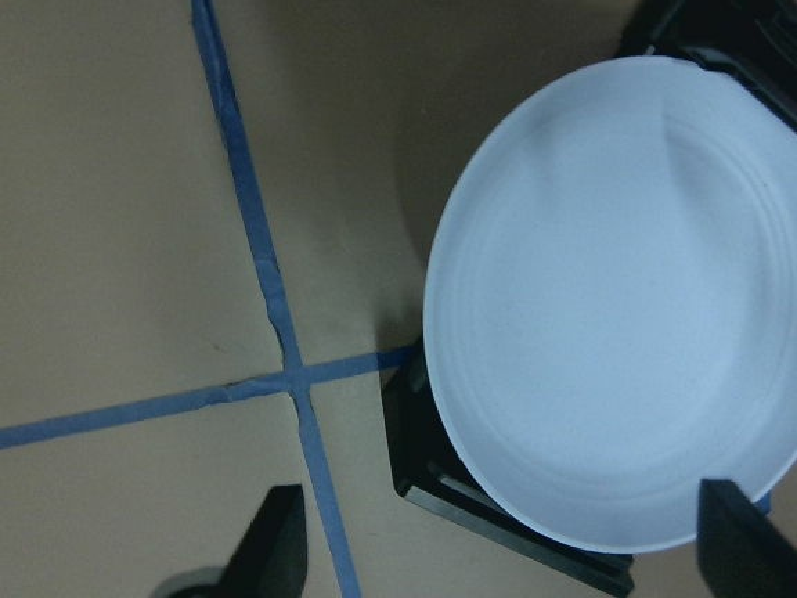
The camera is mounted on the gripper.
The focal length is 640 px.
**Where is the plate at (638, 294) left-right relative to the gripper fingers, and how far?**
2.9 inches to the right

**Moving forward 8 inches along where it's aimed, does the hand stay short of the plate at (638, 294)? (yes/no)**
no

